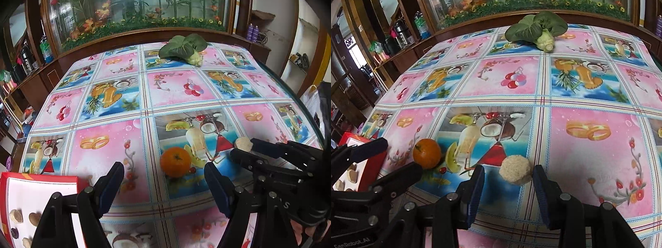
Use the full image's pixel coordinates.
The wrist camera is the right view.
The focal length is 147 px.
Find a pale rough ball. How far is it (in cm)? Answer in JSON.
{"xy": [515, 170], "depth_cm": 11.7}
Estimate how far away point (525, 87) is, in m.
0.202
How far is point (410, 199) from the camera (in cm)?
13.1
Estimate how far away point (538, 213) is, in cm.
10.7
